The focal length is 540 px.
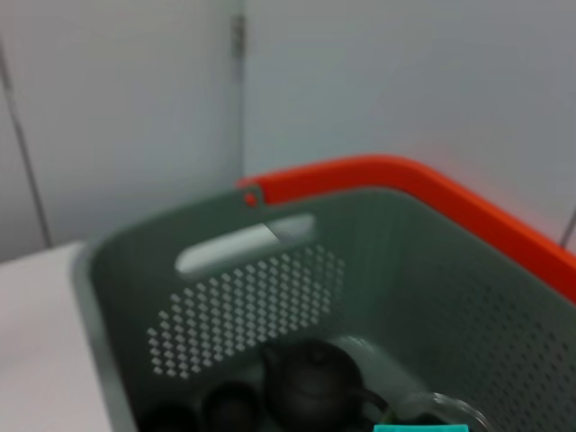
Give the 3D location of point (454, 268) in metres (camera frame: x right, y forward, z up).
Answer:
(0.118, 0.399, -0.036)

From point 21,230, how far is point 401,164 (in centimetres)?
47.5

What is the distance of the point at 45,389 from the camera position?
45.3cm

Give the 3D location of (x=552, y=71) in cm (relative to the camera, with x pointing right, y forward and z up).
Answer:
(15.0, 32.0, 8.6)

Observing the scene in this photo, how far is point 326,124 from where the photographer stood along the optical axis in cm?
52.5

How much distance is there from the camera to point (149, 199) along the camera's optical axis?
70.5cm

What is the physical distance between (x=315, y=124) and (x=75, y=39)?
257 millimetres

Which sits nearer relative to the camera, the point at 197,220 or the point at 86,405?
the point at 197,220

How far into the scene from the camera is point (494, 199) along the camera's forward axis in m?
0.38

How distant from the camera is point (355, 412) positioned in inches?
16.58

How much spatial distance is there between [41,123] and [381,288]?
0.40 meters

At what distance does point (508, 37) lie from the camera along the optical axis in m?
0.34

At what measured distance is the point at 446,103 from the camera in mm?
391

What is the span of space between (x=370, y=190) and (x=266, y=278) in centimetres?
10.6

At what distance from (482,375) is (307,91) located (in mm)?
301

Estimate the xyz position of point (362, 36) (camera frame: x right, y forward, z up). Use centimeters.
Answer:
(5.6, 44.6, 14.8)

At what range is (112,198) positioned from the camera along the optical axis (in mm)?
682

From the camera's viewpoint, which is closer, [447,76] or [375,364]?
[447,76]

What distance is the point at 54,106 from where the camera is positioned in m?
0.59

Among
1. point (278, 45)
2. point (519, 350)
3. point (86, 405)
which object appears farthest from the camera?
point (278, 45)

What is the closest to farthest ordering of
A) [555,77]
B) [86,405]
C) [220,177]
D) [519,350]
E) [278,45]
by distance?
[555,77] < [519,350] < [86,405] < [278,45] < [220,177]

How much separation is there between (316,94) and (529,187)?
23.8 cm
